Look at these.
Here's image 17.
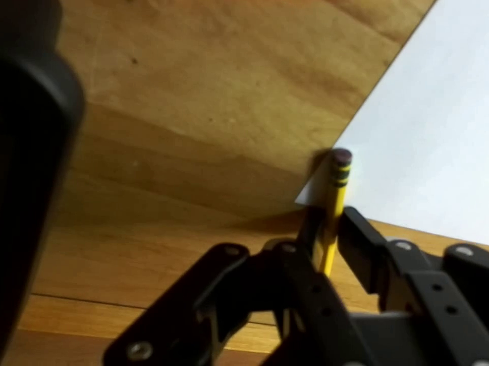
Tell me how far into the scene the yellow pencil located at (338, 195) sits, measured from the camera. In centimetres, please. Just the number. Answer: 15
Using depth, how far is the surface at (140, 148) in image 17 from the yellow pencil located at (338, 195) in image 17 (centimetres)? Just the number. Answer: 8
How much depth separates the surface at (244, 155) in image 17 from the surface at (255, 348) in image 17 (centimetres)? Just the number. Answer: 12
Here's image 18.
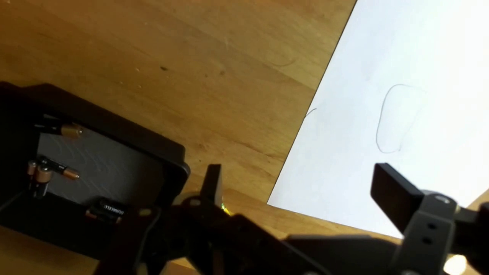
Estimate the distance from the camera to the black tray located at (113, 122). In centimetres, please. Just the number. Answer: 26
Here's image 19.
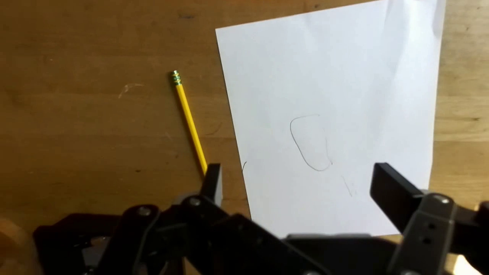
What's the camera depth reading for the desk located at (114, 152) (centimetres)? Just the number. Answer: 33
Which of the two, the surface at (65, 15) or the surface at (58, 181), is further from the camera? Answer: surface at (58, 181)
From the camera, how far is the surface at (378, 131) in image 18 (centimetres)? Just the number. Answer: 28
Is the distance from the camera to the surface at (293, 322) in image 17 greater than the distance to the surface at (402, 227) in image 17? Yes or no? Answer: no
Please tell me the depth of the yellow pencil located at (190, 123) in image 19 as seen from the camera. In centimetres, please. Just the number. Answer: 31
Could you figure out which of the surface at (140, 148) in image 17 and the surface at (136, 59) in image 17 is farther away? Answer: surface at (140, 148) in image 17
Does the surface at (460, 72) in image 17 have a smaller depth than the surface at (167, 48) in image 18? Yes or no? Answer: yes
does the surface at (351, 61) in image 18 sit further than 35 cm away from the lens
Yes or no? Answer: no
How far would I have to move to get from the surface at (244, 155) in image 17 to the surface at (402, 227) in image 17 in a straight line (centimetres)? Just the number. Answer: 9
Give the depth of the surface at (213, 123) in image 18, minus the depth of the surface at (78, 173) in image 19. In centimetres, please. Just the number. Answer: -6
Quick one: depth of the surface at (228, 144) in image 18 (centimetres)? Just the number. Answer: 29
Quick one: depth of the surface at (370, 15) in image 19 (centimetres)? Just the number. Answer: 27
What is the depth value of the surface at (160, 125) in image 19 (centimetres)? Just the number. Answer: 32
